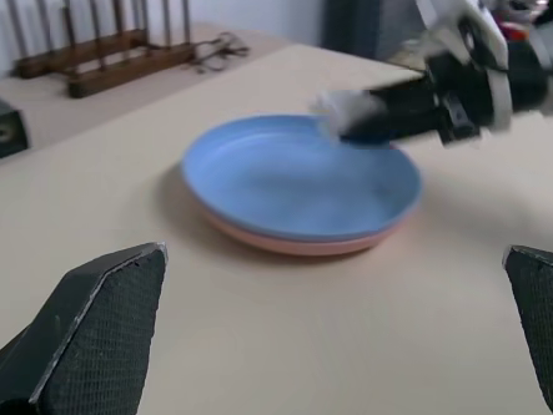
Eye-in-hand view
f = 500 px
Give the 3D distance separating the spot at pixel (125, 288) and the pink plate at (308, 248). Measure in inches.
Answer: 10.3 inches.
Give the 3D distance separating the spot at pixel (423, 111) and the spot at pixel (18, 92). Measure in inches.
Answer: 19.3 inches.
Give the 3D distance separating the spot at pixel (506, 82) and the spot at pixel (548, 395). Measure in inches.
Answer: 11.2 inches.
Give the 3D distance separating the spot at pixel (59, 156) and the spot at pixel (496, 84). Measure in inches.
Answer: 14.9 inches.
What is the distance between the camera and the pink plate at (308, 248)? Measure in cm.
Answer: 33.9 centimeters.
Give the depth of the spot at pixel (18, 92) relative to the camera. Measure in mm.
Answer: 597 millimeters.
